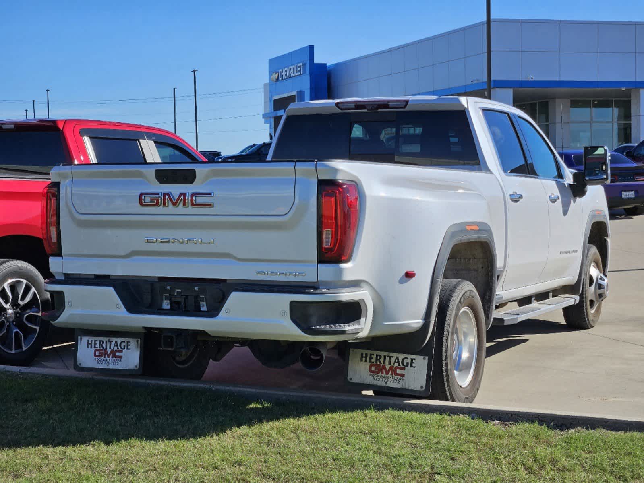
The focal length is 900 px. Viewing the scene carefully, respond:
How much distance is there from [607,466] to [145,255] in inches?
112

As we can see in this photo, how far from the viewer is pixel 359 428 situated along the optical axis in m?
5.16

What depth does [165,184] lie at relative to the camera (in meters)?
5.29

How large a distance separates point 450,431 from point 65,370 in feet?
10.4

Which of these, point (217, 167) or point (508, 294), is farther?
point (508, 294)

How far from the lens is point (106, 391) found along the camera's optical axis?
20.0 ft

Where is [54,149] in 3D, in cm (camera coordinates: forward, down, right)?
(811, -83, -241)

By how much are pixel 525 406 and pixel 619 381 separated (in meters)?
1.10

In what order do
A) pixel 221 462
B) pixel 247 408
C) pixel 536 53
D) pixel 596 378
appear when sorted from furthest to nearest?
pixel 536 53 > pixel 596 378 > pixel 247 408 > pixel 221 462

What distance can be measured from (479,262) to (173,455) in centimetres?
278

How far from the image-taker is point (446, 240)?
564 cm

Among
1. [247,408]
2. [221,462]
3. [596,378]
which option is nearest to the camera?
[221,462]

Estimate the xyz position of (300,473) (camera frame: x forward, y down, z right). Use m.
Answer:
(4.46, 1.16, -0.11)

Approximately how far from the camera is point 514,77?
4616 centimetres

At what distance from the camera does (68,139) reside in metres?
8.04

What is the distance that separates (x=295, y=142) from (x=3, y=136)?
2870mm

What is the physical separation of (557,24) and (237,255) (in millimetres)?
44867

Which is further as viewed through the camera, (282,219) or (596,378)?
(596,378)

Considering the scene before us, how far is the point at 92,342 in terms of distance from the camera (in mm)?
6027

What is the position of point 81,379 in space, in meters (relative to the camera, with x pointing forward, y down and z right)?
(6.48, 1.00, -1.73)

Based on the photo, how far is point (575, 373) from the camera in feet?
23.3

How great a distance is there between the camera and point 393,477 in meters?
4.42

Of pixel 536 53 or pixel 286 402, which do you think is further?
pixel 536 53
